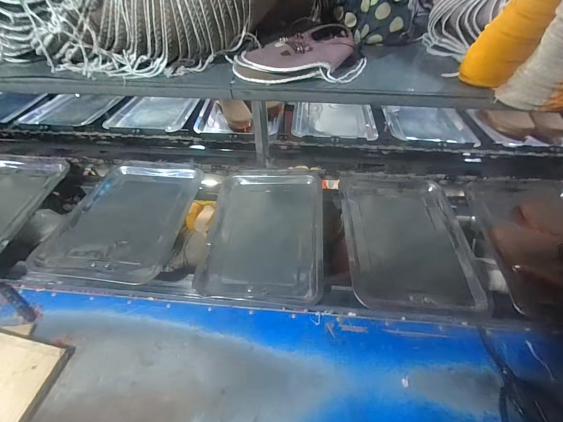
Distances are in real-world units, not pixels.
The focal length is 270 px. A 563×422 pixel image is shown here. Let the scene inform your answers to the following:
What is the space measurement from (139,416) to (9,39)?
66.4cm

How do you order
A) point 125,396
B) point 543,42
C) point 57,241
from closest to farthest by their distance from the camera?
1. point 543,42
2. point 125,396
3. point 57,241

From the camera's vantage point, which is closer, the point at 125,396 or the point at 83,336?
the point at 125,396

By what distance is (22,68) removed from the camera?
50.0 cm

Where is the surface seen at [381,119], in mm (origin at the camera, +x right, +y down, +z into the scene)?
(339, -311, 932)

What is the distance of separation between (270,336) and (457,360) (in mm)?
344

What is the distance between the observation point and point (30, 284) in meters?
0.607

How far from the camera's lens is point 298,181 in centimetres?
71.4

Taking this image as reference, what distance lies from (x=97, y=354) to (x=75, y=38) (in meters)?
0.539

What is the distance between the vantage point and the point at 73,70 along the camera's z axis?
456 mm

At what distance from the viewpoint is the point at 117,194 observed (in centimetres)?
71.5

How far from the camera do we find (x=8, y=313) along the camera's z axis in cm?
56.8

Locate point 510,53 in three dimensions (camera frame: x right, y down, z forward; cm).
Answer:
(29.5, -20.3, 35.3)

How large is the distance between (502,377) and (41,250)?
90.8 cm

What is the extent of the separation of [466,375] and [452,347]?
4.6 cm

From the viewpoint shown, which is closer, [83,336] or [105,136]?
[83,336]

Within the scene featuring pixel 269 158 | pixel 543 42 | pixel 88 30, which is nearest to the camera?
pixel 543 42

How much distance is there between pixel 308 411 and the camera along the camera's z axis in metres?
0.459

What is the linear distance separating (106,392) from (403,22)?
0.829 m

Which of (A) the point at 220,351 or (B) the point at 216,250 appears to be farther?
(B) the point at 216,250

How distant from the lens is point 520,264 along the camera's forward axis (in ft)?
1.994

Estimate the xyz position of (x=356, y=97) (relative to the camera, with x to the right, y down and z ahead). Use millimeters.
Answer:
(118, -178, 429)

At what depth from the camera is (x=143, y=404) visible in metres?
0.464
